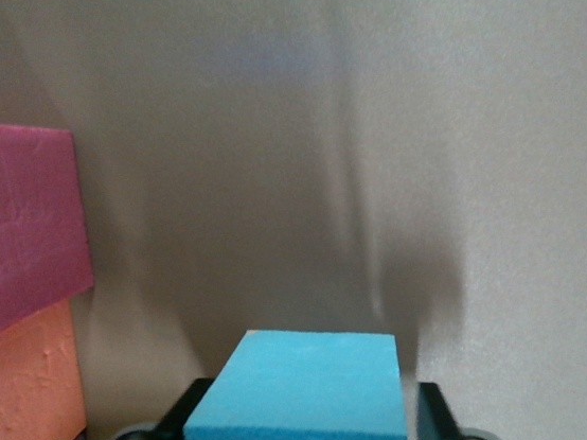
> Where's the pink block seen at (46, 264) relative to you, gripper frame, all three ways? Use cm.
The end effector reaches the pink block seen at (46, 264) with its fingertips after moving 8.9 cm left, 6.1 cm up and 2.3 cm back.
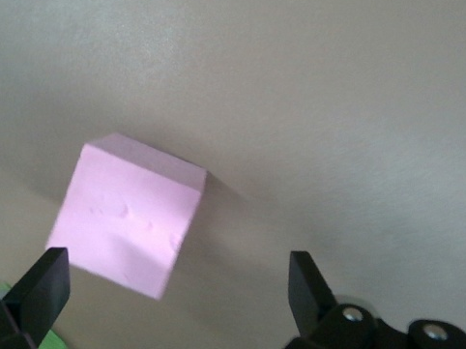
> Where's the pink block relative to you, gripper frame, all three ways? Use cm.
The end effector reaches the pink block with its fingertips after moving 2.4 cm left, 2.6 cm up and 2.3 cm forward.
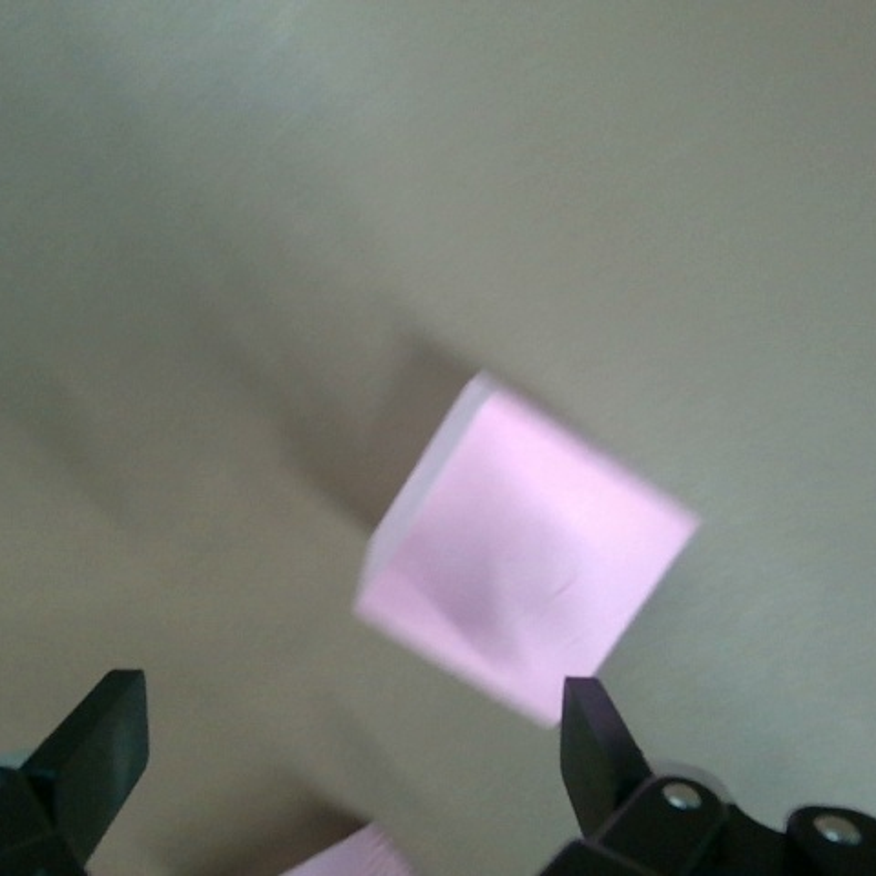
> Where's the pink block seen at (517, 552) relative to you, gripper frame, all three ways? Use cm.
The end effector reaches the pink block seen at (517, 552) with its fingertips after moving 3.9 cm right, 3.5 cm up and 1.2 cm forward.
